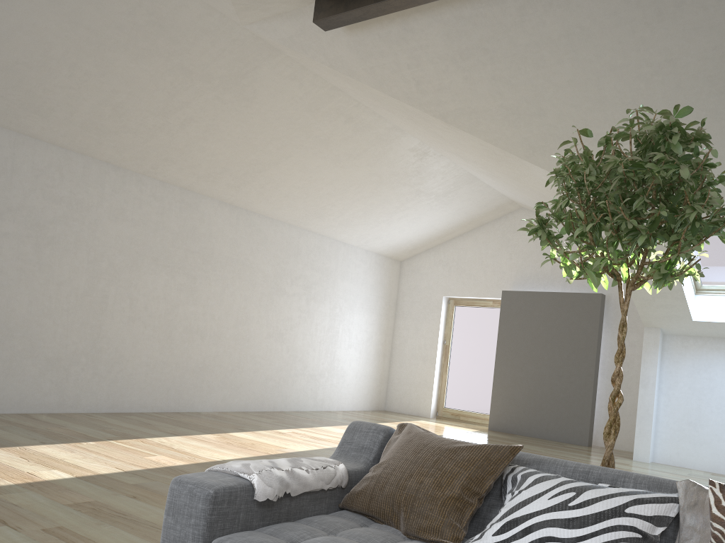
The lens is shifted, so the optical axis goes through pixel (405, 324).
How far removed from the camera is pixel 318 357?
995 centimetres

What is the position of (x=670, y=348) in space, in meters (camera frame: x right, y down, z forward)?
(3.41, 0.33, 8.09)

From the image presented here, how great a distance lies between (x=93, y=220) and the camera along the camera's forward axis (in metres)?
6.86

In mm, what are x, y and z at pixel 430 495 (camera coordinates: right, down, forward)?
(78, 542, 1981)

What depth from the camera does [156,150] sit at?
6908 millimetres

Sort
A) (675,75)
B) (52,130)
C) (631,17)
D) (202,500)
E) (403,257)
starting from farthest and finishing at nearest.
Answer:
(403,257) → (52,130) → (675,75) → (631,17) → (202,500)

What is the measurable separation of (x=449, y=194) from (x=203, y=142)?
379 centimetres

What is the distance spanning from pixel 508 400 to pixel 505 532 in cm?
819

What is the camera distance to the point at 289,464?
209 centimetres

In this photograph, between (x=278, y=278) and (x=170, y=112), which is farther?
(x=278, y=278)

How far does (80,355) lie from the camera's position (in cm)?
682

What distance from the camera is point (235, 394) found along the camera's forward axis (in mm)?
8620

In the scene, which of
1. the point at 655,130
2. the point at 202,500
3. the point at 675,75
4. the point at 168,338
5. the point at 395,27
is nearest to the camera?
the point at 202,500

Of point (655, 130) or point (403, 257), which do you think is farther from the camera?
point (403, 257)

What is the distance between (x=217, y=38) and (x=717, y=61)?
160 inches

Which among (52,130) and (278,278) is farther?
(278,278)

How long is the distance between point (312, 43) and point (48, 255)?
139 inches

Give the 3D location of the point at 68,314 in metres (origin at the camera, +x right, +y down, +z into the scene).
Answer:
(-3.59, -0.09, 6.69)

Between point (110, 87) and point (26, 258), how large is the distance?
6.35 feet

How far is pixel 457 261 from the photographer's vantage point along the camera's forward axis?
11.0m

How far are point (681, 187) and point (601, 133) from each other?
337cm

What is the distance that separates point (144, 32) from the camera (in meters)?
5.31

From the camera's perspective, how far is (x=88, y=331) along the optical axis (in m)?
6.88
